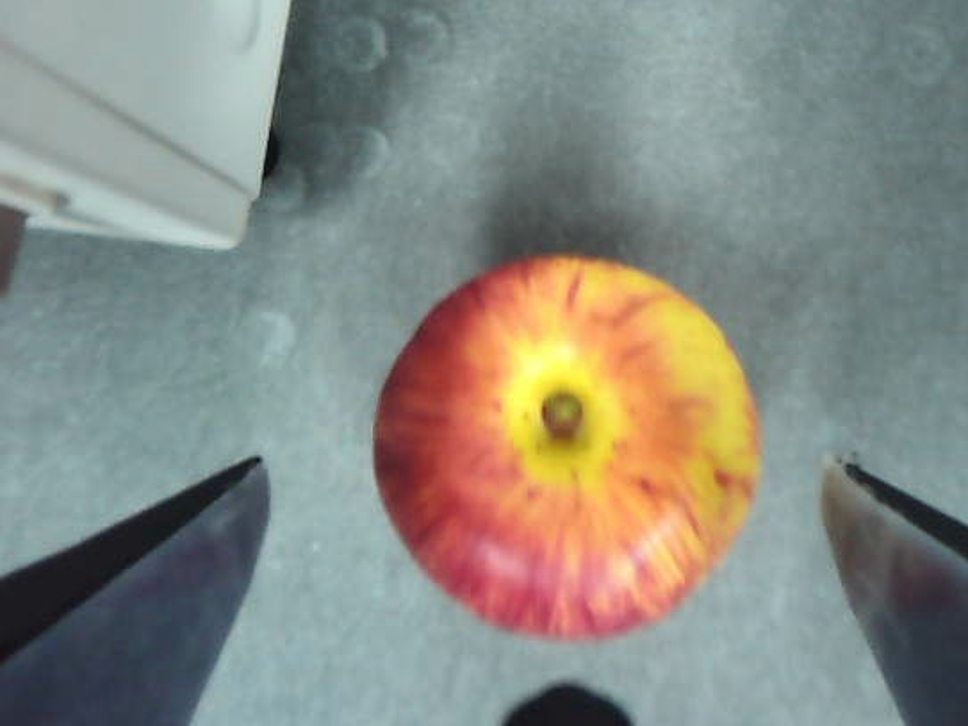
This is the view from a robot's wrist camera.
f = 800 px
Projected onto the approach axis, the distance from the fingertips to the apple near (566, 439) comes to 1.2 centimeters.
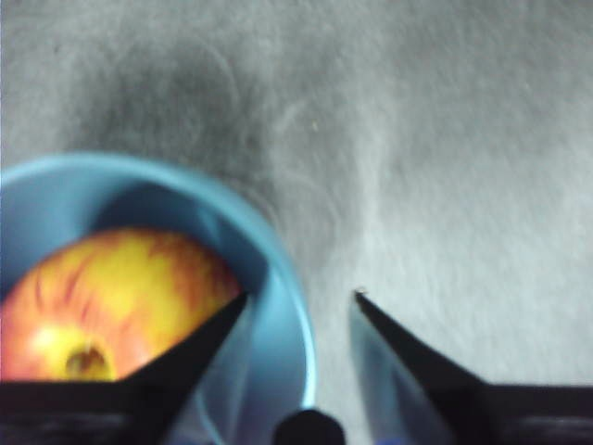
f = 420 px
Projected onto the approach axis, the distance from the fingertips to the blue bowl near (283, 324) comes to 0.9 centimeters.
